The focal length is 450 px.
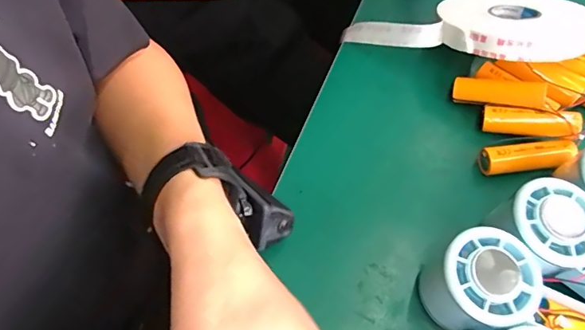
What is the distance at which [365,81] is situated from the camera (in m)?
0.421

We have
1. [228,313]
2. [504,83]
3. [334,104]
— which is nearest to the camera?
[228,313]

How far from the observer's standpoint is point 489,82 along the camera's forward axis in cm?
37.2

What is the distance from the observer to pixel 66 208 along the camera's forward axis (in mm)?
249

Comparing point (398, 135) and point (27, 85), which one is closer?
point (27, 85)

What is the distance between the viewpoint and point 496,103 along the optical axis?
0.365 m

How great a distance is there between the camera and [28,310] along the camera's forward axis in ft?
0.795

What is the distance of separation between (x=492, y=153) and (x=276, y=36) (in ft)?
1.146

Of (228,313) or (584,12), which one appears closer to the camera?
(228,313)

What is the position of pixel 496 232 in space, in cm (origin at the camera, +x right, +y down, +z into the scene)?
(12.5, 4.1, 27.3)

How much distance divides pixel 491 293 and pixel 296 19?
1.465 feet

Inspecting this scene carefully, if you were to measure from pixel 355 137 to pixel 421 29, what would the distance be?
107mm

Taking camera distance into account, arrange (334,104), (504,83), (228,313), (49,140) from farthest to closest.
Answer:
(334,104)
(504,83)
(49,140)
(228,313)

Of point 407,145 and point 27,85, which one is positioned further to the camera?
point 407,145

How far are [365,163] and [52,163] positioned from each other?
0.804 ft

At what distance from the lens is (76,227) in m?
0.264

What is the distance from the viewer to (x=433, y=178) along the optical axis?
0.371m

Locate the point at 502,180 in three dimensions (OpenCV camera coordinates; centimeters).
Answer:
(16.8, 1.2, 35.7)

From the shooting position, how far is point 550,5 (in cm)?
39.9

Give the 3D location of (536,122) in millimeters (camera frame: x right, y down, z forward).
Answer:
(190, -33, 345)

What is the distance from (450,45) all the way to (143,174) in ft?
0.868

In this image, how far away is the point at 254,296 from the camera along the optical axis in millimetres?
213
